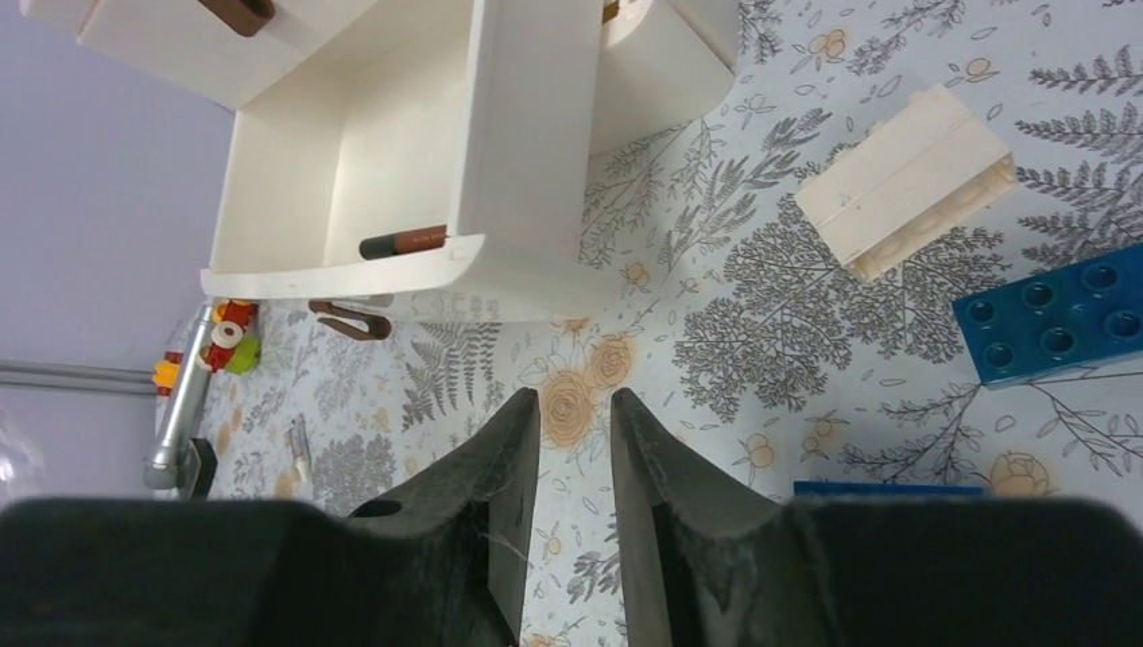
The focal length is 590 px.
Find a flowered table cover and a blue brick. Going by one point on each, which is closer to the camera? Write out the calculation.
Flowered table cover: pixel (799, 367), depth ~ 25.7 cm
Blue brick: pixel (1053, 322), depth ~ 18.5 cm
Compare the depths: 18.5 < 25.7
Closer to the camera: blue brick
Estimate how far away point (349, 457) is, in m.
0.49
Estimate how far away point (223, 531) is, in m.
0.03
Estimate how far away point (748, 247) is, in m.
0.28
